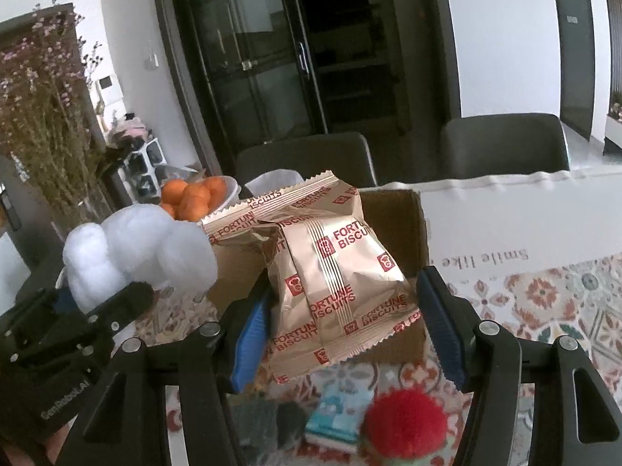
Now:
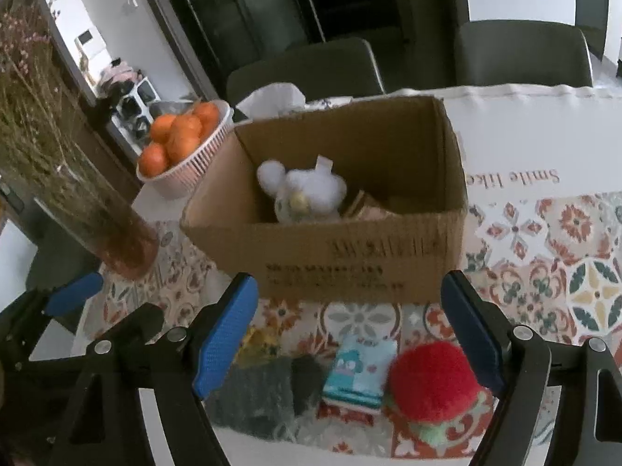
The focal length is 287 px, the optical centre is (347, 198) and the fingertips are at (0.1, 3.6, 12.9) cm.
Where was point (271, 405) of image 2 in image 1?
[257, 436]
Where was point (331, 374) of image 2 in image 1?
[314, 415]
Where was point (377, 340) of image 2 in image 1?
[356, 389]
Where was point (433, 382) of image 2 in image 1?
[406, 421]
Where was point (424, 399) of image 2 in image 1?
[398, 435]
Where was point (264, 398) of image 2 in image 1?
[251, 430]
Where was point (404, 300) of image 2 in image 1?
[382, 361]
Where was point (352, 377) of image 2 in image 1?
[332, 418]
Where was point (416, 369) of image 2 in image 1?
[390, 409]
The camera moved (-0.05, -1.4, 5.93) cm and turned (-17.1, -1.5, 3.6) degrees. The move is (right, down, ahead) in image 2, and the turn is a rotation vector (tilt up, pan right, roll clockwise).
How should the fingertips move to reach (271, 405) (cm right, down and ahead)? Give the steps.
Match in image 1: (257, 436)
Lens distortion: too large to triangulate
Depth ≈ 19.3 cm
Right of the camera ≈ -6.5 cm
Down from the camera ≈ 17.8 cm
Offset = (right, down, depth) - fingertips = (-6.5, 17.8, 19.3) - (0.1, 3.6, 12.9) = (-6.6, 14.2, 6.4) cm
Would the fingertips close on that exact spot? no
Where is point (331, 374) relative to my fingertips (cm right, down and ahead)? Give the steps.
Match in image 1: (314, 415)
Lens distortion: too large to triangulate
Depth ≈ 21.8 cm
Right of the camera ≈ -1.4 cm
Down from the camera ≈ 15.5 cm
Offset = (right, down, depth) - fingertips = (-1.4, 15.5, 21.8) - (0.1, 3.6, 12.9) = (-1.5, 11.9, 8.9) cm
Would the fingertips close on that exact spot? no
